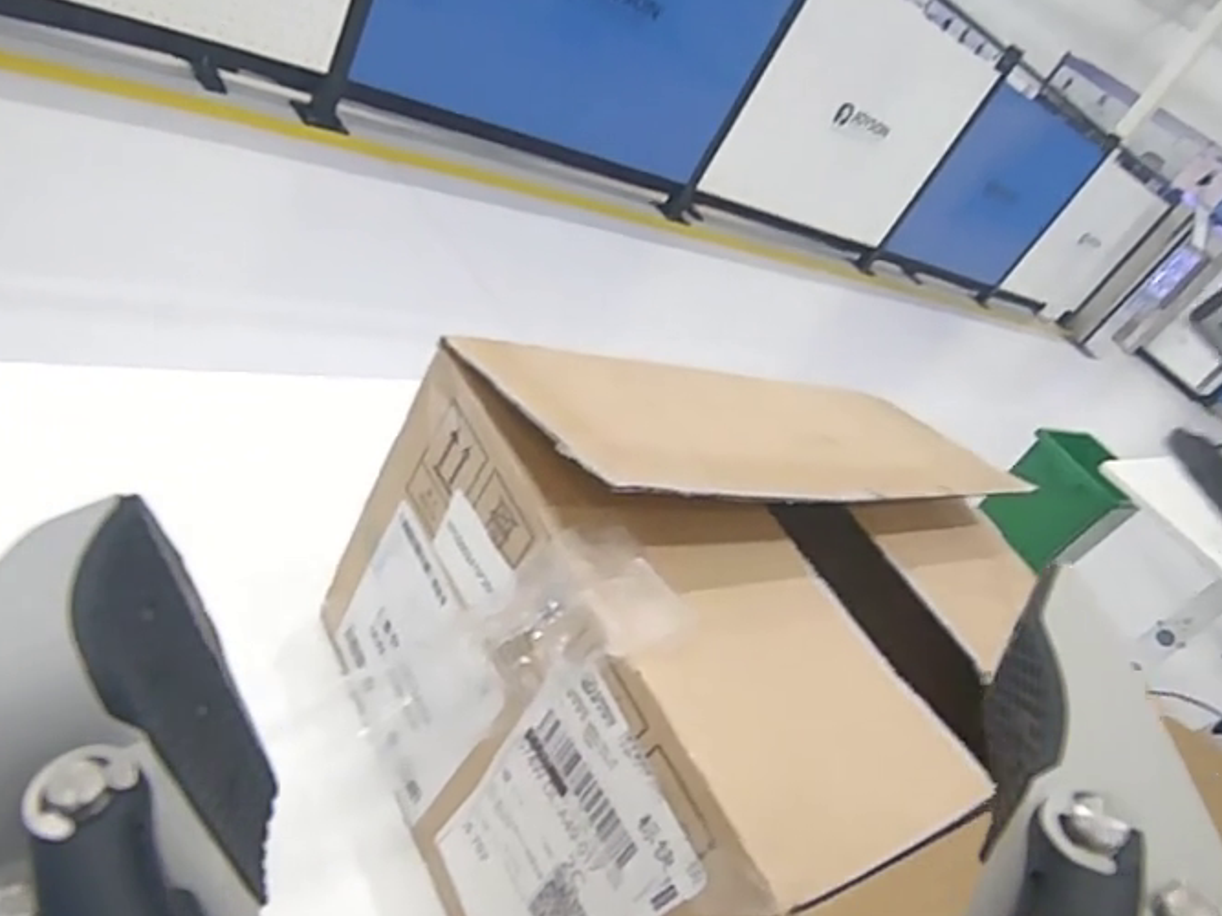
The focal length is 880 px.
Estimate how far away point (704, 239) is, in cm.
351.4
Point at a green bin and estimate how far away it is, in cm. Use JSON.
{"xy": [1074, 501], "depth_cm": 197.3}
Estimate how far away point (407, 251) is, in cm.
222.4
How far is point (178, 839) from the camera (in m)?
0.078
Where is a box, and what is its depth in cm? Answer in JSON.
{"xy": [667, 642], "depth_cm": 27.6}
